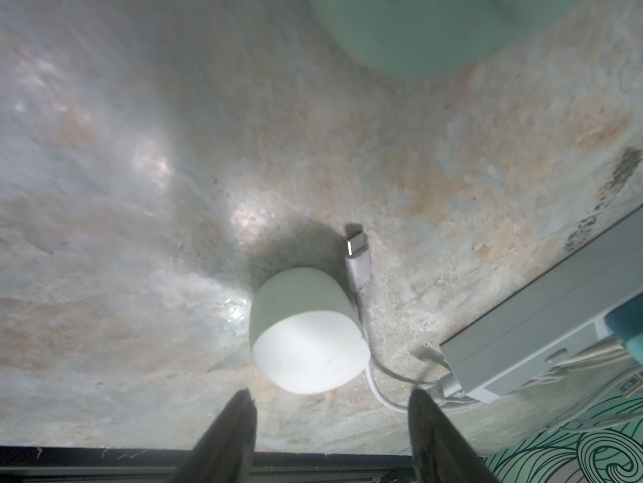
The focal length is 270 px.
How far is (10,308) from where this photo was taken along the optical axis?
0.095 meters

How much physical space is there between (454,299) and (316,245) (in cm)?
9.3

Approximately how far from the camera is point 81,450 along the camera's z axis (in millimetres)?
157

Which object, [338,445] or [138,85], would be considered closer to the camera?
[138,85]

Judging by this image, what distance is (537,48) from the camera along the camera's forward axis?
80 mm

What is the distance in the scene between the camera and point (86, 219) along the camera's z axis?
3.22 inches

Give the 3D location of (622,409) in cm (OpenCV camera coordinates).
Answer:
(60.4, 31.4, 51.6)

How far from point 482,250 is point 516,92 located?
0.068 metres

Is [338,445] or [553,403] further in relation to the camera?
[553,403]

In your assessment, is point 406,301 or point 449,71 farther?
point 406,301

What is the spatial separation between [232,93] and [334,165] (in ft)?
0.113

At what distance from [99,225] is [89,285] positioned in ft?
0.085

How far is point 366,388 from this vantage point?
0.199m

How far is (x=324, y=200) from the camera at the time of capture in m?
0.095

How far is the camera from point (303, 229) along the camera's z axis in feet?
0.329

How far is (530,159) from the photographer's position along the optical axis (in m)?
0.104

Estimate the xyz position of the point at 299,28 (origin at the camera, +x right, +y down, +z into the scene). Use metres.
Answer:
(-0.005, -0.047, 0.065)
